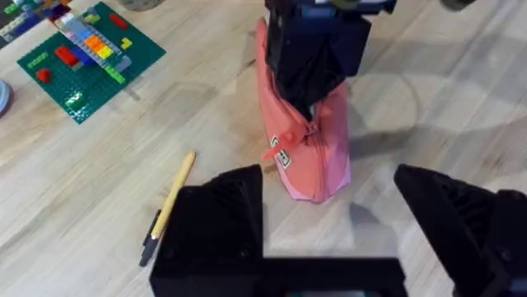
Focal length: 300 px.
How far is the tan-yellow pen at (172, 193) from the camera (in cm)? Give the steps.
Physical size ≈ 14.2 cm
Edges: (140, 266), (191, 152)
Apparent size = sqrt((191 - 140)^2 + (266 - 152)^2) = 125 px
Distance = focal length * physical size / apparent size = 300 * 14.2 / 125 = 34.1 cm
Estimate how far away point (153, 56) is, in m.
0.45
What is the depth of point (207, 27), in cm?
46.9
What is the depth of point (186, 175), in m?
0.38
